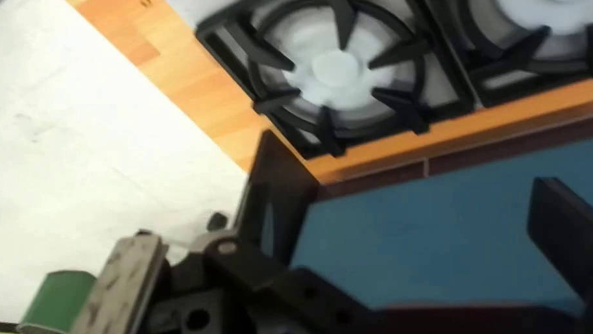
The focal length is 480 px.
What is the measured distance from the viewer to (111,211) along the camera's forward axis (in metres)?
1.695

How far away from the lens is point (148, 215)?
5.438 ft

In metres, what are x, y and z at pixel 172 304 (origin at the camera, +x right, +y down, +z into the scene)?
(-0.025, 0.028, 0.100)

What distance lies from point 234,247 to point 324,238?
9.90 inches

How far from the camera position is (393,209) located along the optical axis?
1.120 ft

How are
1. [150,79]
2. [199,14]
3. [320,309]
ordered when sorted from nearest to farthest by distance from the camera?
[320,309]
[199,14]
[150,79]

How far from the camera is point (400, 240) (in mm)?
319

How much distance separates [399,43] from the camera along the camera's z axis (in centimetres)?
27.1

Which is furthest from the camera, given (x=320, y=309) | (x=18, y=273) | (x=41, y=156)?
(x=18, y=273)

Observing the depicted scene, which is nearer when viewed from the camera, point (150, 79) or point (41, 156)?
point (150, 79)

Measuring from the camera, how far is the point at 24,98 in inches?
51.71

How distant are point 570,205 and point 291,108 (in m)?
0.232

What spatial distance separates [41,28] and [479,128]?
3.550 ft

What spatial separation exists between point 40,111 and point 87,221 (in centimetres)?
56.9

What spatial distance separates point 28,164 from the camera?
1565 mm

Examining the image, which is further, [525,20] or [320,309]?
[525,20]

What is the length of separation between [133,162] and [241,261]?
1.412 m

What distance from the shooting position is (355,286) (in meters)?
0.316

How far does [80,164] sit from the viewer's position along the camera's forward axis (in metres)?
1.506

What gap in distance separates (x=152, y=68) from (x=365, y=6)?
18.5 centimetres

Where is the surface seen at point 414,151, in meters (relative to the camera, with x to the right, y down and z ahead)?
(0.093, -0.012, 0.370)

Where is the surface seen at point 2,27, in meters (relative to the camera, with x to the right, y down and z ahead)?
(-0.675, -0.322, 1.127)
